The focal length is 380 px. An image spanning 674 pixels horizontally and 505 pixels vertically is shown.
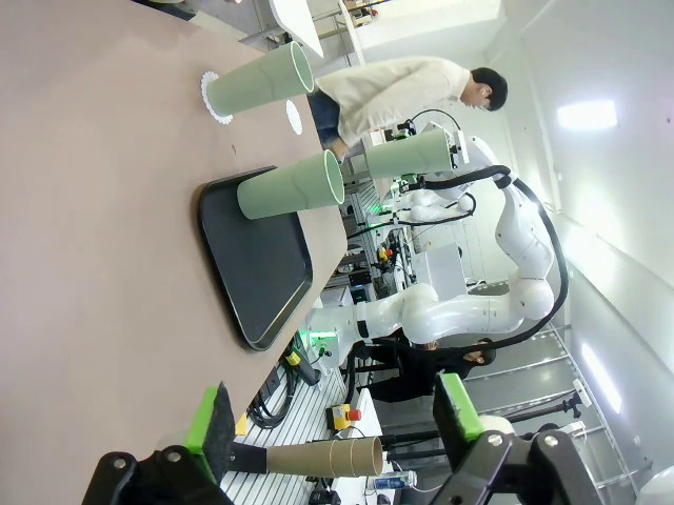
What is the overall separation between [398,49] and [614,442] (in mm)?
4611

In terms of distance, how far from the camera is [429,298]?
1.034m

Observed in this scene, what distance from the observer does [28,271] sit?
0.240 m

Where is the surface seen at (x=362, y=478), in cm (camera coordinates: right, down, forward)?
(9.8, 74.3, 113.1)

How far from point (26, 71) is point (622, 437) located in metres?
4.026

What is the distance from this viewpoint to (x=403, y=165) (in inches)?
29.11

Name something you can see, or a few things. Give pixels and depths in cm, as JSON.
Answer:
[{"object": "table", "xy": [94, 211], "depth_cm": 32.1}]

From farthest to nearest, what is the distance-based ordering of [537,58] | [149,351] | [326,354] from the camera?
[537,58]
[326,354]
[149,351]

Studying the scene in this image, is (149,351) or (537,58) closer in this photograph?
(149,351)

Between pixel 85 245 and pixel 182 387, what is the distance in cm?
19.1

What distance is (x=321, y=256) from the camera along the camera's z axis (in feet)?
3.094

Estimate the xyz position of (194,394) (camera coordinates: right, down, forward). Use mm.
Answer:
(-164, 162, 410)

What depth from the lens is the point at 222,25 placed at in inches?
103.29

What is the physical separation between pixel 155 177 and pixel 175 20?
0.956 ft

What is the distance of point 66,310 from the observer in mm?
271

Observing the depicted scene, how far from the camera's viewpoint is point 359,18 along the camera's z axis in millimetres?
3942

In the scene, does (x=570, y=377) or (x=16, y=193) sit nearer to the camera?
(x=16, y=193)

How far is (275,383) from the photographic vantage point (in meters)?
0.861
